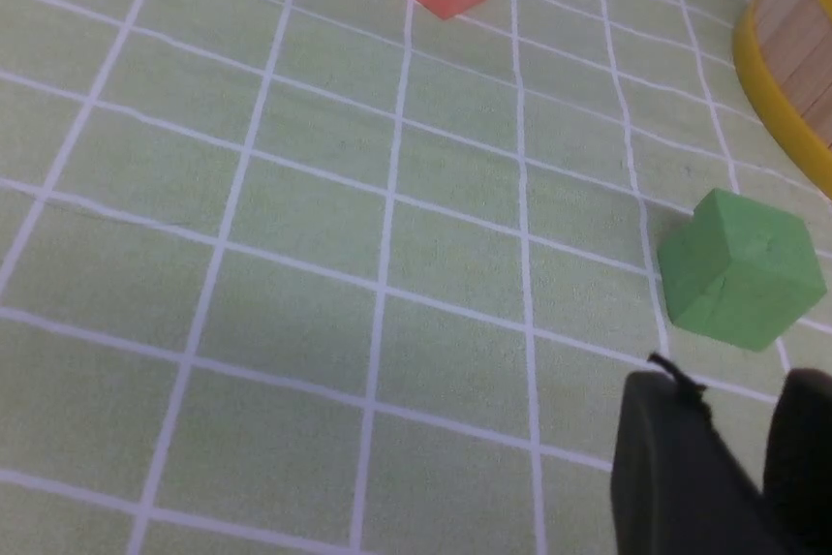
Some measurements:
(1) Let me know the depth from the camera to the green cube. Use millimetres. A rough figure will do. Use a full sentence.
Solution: The depth of the green cube is 271 mm.
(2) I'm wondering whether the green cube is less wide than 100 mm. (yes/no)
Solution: Yes
